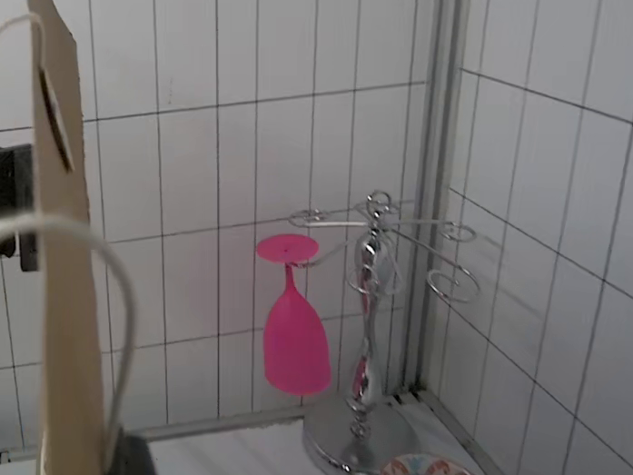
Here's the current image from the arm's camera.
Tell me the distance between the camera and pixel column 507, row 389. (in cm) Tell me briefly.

Roughly 93.7 centimetres from the viewpoint.

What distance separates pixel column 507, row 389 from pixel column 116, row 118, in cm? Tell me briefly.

Approximately 59.2 centimetres.

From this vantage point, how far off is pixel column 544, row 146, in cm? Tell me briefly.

Somewhere near 80.5 centimetres.

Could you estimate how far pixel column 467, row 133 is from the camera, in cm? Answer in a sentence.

Its depth is about 91.6 centimetres.

